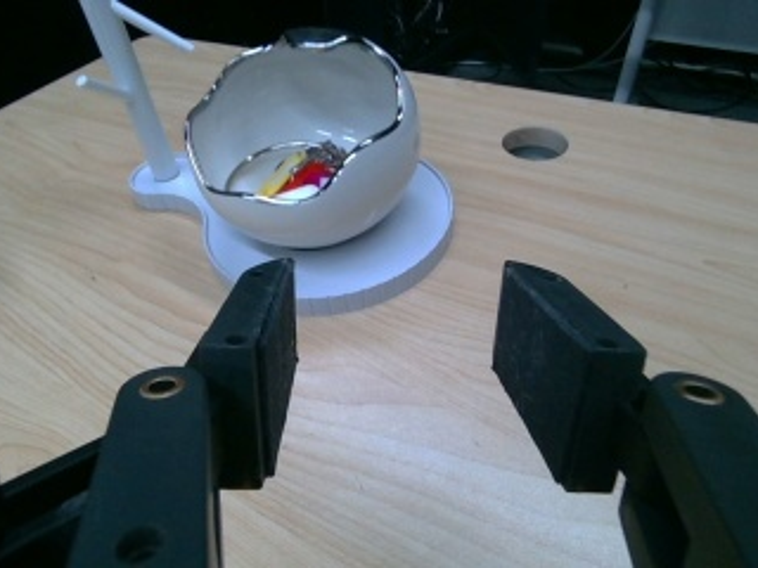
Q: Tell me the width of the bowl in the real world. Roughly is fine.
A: 13 cm
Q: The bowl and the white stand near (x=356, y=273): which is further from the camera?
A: the bowl
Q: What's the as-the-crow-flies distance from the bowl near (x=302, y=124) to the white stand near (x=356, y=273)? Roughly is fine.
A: 13 cm
